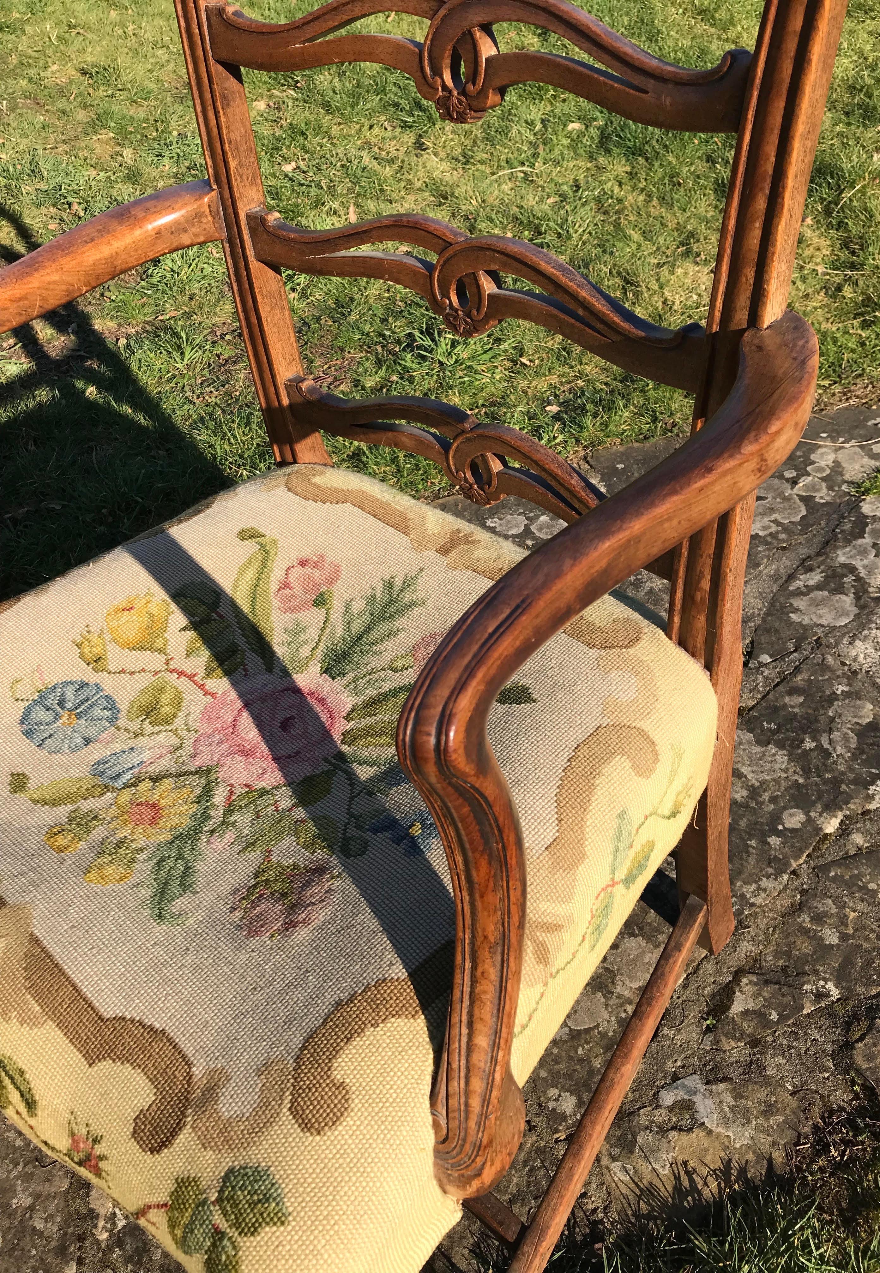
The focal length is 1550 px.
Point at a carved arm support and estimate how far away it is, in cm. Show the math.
Location: (493, 662)
Opposite edges: (436, 1171), (748, 331)
Span in the image = sqrt((748 - 436)**2 + (1171 - 331)**2) = 896 px
Real span ~ 46.7 cm
Distance = focal length * real span / span in the image = 1550 * 46.7 / 896 = 80.8 cm
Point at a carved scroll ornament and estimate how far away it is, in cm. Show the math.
Location: (484, 293)
Opposite edges: (247, 217), (702, 354)
Span in the image = sqrt((702 - 247)**2 + (354 - 217)**2) = 475 px
Real span ~ 32.2 cm
Distance = focal length * real span / span in the image = 1550 * 32.2 / 475 = 105.1 cm
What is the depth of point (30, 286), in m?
1.103
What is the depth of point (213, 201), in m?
1.162
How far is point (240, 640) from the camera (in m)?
1.109
